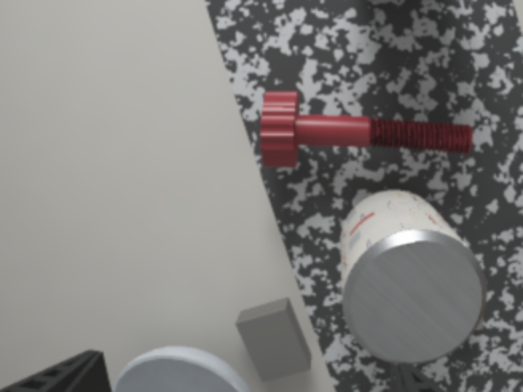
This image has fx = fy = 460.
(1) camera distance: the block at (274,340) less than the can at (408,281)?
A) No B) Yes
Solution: A
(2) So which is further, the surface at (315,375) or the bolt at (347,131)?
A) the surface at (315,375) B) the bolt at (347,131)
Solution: A
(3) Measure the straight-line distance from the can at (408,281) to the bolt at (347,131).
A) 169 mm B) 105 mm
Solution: B
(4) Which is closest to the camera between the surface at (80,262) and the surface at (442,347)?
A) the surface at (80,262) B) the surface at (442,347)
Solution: B
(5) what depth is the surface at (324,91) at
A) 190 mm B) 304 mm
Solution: B
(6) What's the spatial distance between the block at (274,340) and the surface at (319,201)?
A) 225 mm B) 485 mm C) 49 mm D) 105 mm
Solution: D
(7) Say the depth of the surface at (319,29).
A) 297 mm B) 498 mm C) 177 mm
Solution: A
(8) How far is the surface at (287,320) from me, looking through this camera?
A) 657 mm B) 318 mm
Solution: B
